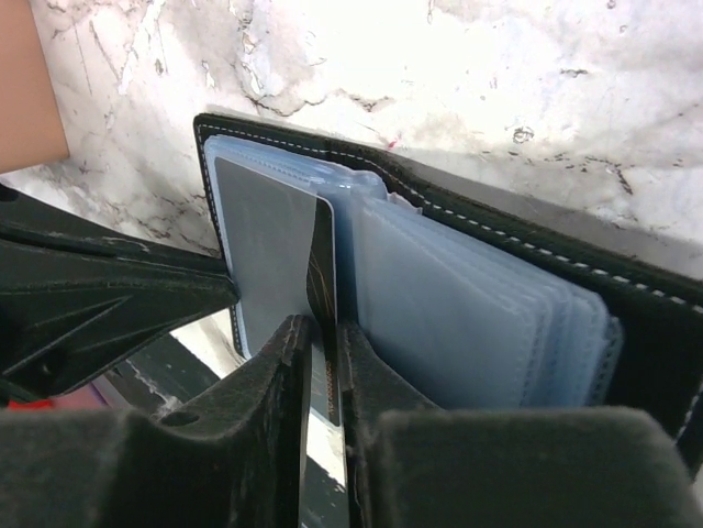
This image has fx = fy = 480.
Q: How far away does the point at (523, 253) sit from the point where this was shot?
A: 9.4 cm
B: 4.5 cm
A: A: 9.4 cm
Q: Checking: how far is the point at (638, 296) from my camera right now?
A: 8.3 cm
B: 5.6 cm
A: A: 8.3 cm
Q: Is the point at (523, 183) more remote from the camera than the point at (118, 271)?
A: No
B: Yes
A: A: No
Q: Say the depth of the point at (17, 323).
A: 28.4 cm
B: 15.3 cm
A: B: 15.3 cm
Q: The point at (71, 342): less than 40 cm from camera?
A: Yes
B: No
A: A: Yes
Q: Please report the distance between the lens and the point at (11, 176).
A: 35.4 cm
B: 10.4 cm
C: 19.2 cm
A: A: 35.4 cm
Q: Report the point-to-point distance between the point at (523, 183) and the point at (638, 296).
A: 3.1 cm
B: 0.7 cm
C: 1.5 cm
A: A: 3.1 cm
